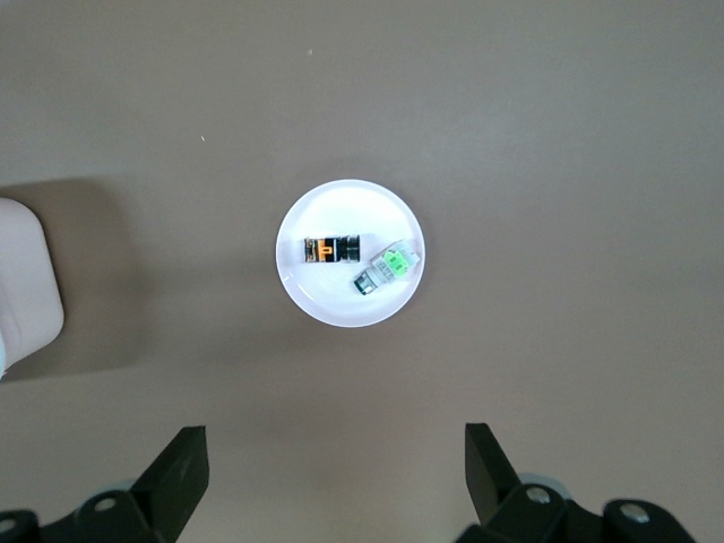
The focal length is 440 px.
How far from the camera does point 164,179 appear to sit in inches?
21.71

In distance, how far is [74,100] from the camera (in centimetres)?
53.8

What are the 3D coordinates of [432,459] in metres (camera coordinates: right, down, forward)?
(0.094, 0.259, 0.604)

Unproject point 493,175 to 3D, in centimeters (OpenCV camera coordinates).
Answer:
(16.0, -12.0, 54.0)

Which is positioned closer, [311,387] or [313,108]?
[313,108]

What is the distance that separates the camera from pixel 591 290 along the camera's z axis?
1.836 feet

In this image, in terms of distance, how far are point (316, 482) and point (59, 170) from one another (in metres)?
0.54

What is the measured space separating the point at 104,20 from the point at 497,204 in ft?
1.73

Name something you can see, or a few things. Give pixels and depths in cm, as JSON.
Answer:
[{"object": "pink plate", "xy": [339, 307], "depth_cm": 56.5}]

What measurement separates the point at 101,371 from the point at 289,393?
0.26m

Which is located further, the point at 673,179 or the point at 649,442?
the point at 649,442

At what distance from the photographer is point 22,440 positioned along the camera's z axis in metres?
0.62

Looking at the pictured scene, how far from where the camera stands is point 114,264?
0.57 meters

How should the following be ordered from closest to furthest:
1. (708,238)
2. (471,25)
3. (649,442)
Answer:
(471,25)
(708,238)
(649,442)

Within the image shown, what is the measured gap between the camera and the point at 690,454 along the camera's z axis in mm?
593

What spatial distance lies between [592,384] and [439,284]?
247 mm

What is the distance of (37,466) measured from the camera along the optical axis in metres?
0.62

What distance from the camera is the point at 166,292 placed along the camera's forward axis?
576mm
